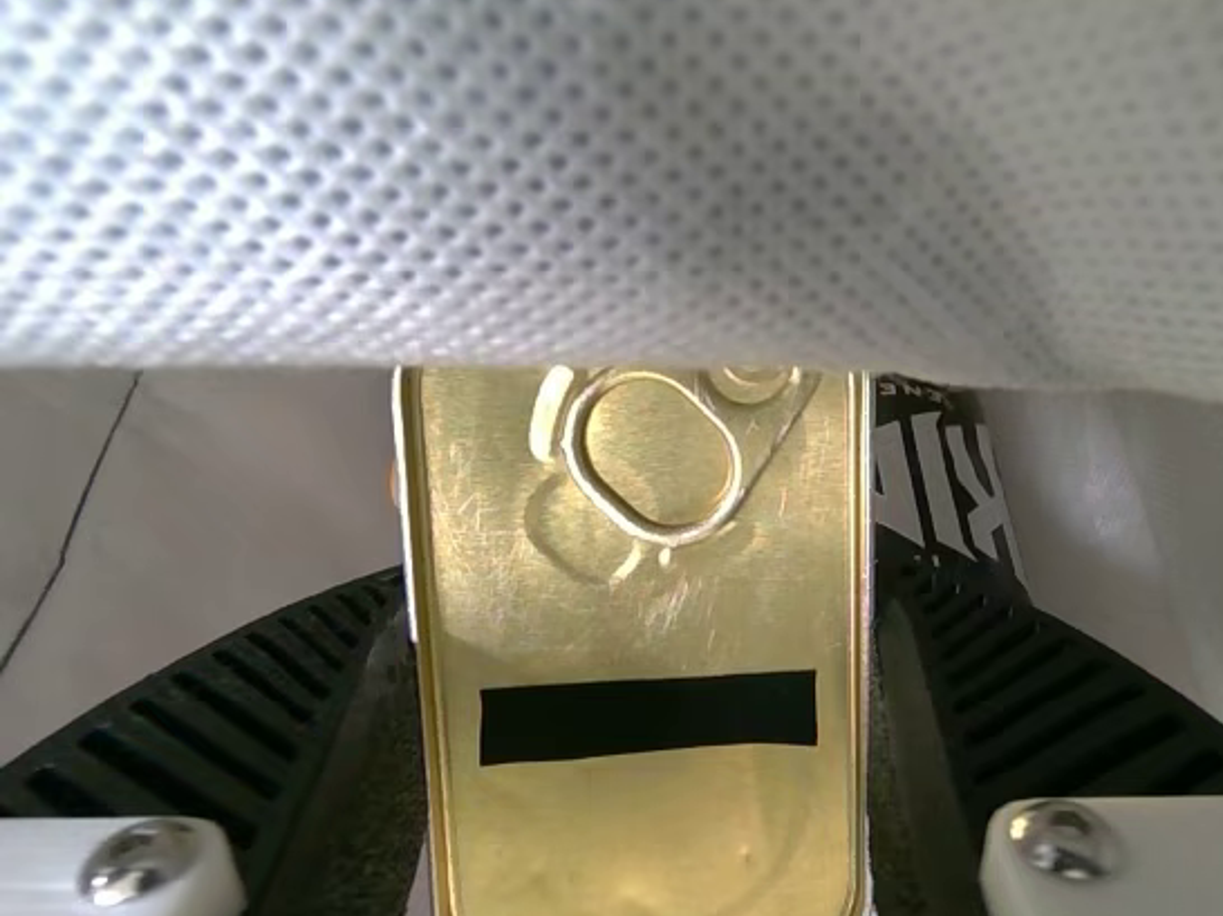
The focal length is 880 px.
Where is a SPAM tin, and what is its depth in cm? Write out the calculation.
Location: (650, 856)
Opposite edges: (424, 697), (861, 697)
Apparent span = 861 - 424 = 437 px
True span: about 5.2 cm
Depth = focal length * true span / apparent span = 880 * 5.2 / 437 = 10.5 cm
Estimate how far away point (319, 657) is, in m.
0.10
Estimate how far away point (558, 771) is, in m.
0.10
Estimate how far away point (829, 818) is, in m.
0.11
